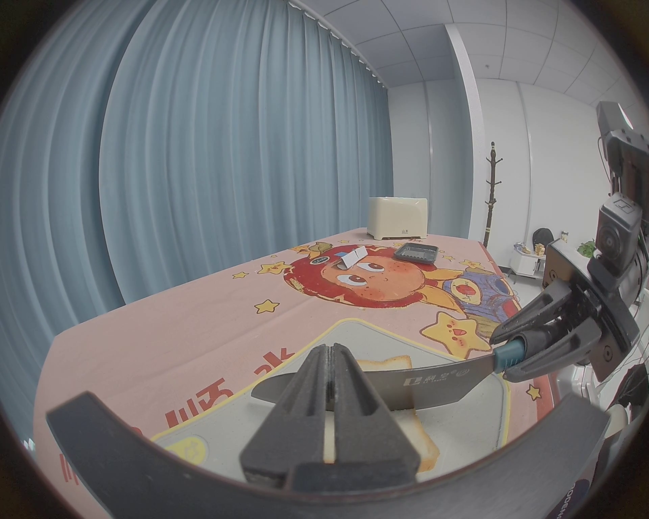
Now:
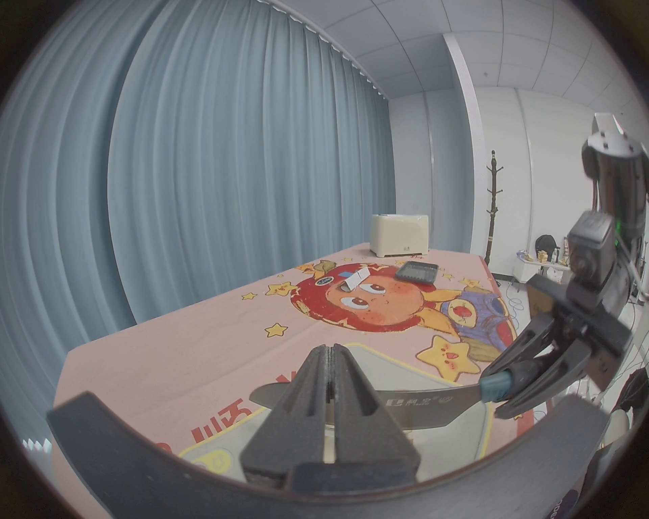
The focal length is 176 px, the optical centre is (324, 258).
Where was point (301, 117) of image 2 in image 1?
[297, 102]
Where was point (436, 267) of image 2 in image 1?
[436, 248]
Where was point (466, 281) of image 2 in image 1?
[467, 263]
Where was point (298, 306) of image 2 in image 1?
[291, 283]
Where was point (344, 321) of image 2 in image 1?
[340, 297]
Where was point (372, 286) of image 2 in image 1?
[370, 265]
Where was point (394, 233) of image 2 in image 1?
[393, 216]
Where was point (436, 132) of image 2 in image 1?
[435, 122]
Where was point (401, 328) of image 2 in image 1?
[403, 304]
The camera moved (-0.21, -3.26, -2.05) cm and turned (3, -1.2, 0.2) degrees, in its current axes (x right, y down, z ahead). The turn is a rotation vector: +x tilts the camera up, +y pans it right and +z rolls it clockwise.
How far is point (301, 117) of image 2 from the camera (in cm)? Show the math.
Match in image 1: (297, 102)
Lens distortion: too large to triangulate
Depth by eye ~ 109.7 cm
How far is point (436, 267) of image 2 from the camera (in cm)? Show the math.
Match in image 1: (436, 248)
Lens distortion: too large to triangulate
Depth by eye ~ 49.7 cm
